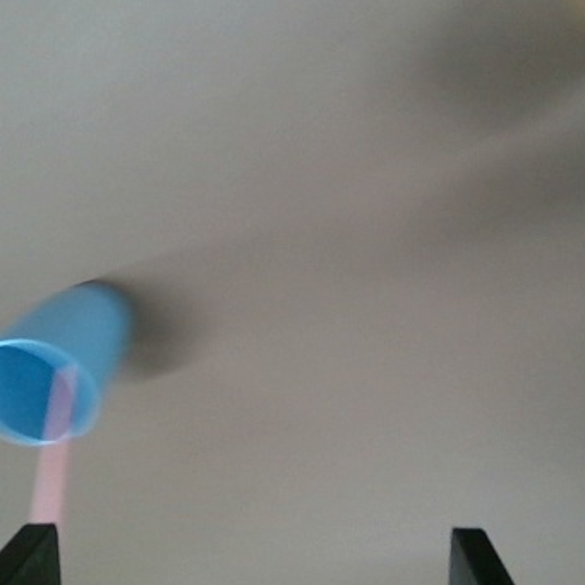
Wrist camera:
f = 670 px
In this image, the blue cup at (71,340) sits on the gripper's left.
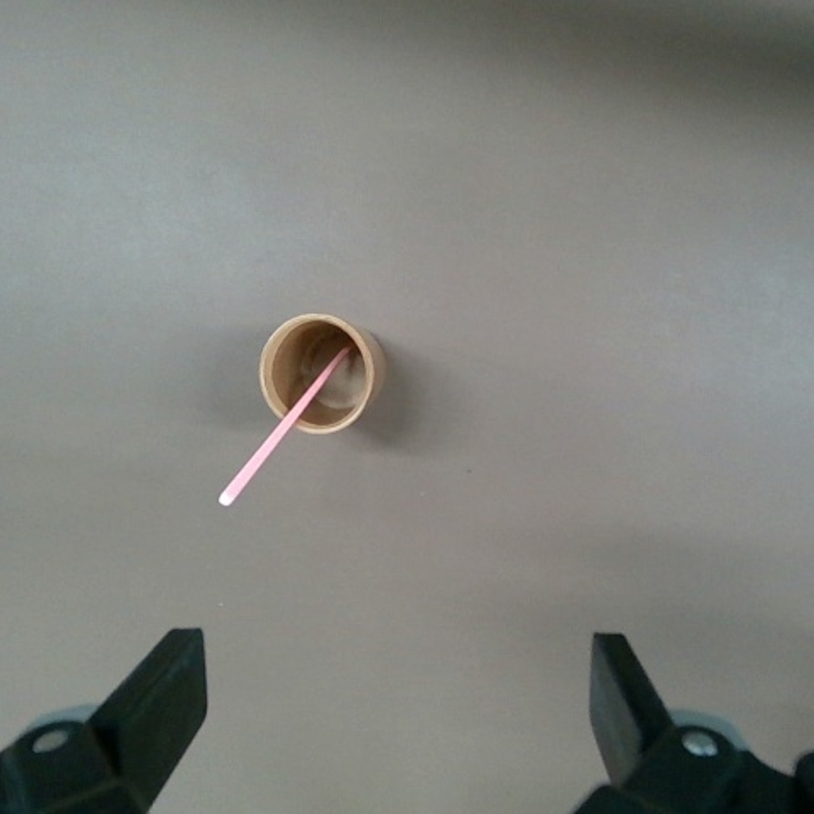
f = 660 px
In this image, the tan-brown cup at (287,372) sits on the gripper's left.
